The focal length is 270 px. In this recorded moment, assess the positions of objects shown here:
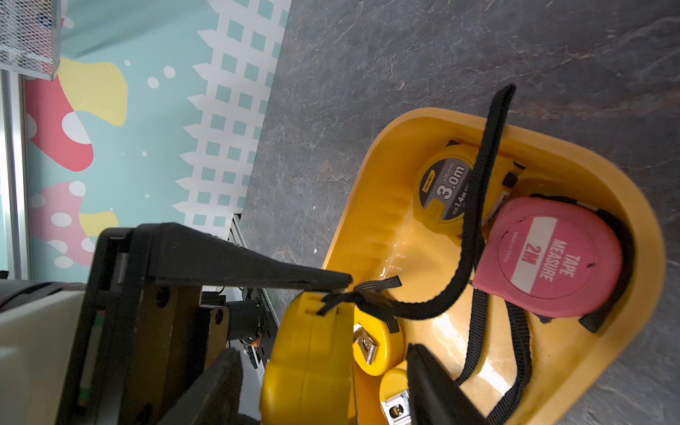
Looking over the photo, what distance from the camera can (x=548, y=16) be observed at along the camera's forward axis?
0.189 m

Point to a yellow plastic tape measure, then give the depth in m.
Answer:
(303, 382), 0.079 m

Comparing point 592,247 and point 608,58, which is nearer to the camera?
point 592,247

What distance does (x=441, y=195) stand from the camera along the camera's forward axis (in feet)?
0.648

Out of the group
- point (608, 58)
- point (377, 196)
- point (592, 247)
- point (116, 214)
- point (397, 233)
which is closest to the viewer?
point (592, 247)

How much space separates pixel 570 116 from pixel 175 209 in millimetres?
717

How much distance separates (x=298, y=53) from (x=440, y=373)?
0.526 metres

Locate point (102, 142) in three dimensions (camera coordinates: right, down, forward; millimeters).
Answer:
(-479, -130, 509)

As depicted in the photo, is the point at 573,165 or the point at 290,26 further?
the point at 290,26

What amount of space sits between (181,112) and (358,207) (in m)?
0.521

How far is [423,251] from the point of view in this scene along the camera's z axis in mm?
240

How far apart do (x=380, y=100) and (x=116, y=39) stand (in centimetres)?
50.5

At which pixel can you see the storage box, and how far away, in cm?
(379, 215), 25.7 cm

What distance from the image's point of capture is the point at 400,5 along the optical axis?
0.296 meters

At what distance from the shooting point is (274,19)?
1.906ft

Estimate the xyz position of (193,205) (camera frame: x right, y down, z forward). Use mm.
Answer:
(-372, -17, 656)

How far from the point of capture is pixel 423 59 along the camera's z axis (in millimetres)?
265

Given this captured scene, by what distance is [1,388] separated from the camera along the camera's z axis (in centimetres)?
5.9

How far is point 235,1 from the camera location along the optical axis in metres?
0.533
